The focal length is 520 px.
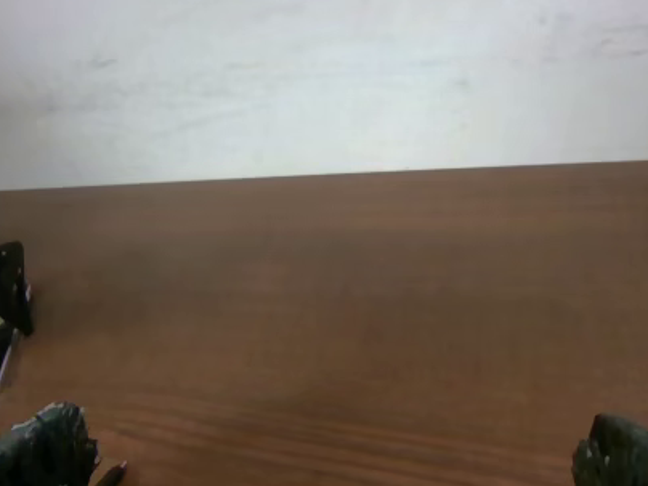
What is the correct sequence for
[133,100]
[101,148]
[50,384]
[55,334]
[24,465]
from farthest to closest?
[101,148], [133,100], [55,334], [50,384], [24,465]

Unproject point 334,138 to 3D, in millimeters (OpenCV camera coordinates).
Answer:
(14, -128, 642)

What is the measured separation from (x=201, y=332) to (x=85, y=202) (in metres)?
0.420

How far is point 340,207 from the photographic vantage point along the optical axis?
1.902 ft

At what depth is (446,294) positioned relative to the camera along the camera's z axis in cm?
40.6

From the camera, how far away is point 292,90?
2.051 ft

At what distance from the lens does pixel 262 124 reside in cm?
66.0

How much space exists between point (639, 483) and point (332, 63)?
22.56 inches

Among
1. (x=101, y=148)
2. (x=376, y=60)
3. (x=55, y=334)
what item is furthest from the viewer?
(x=101, y=148)

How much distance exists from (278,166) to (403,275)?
11.95 inches

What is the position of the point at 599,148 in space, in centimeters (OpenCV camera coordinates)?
(30.0, -10.3, 55.5)

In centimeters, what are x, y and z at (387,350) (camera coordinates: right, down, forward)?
(4.5, 7.5, 36.4)

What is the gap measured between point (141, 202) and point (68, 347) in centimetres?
29.5

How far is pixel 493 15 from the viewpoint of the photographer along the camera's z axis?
0.519 meters

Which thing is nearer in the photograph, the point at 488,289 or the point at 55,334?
the point at 488,289

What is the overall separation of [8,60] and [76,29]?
0.433ft

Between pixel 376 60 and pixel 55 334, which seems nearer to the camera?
pixel 55 334

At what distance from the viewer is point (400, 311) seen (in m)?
0.399

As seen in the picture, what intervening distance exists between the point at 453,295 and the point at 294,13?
1.208 feet

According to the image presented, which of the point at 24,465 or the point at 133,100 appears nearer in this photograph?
the point at 24,465

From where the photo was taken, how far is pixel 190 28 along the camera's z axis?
2.041ft

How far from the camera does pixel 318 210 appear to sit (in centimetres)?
58.2

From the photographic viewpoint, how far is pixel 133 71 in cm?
67.7
